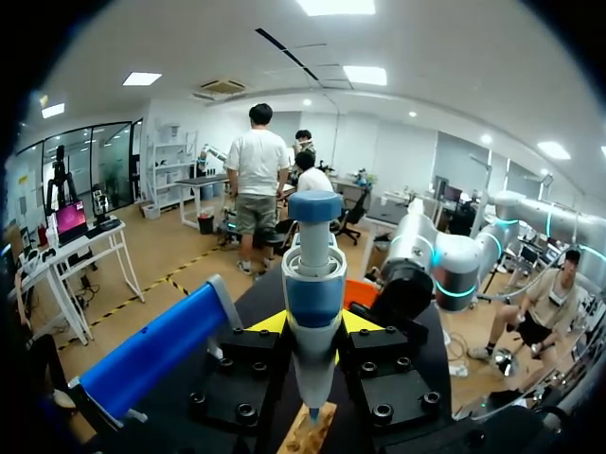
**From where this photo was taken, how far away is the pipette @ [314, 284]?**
I'd estimate 7.6 cm.

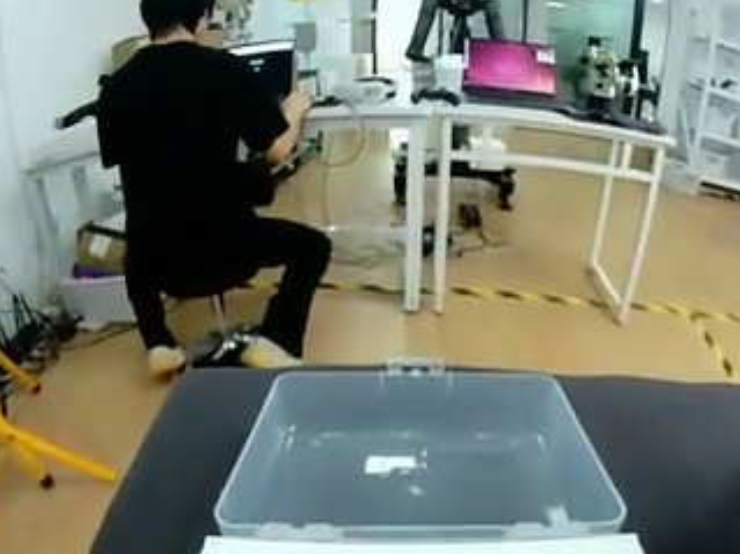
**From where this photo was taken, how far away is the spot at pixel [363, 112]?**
I'd estimate 143.8 cm.

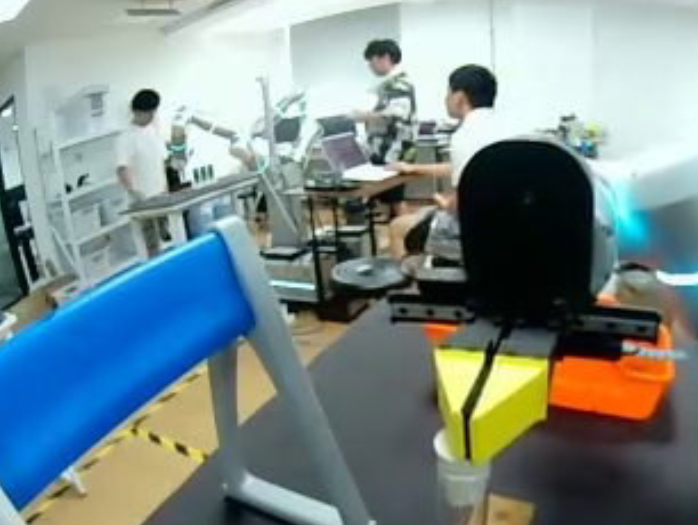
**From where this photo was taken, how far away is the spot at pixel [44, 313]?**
I'd estimate 394.1 cm.

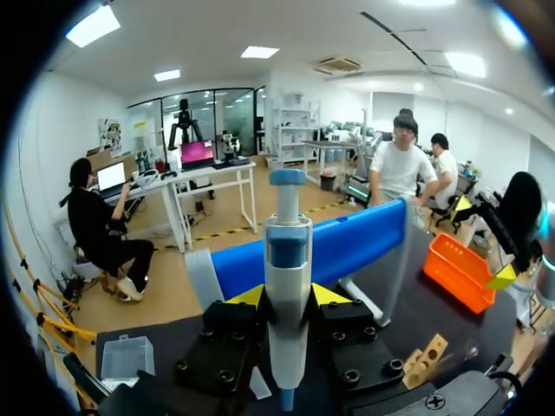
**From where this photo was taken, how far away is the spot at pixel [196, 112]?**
I'd estimate 424.4 cm.

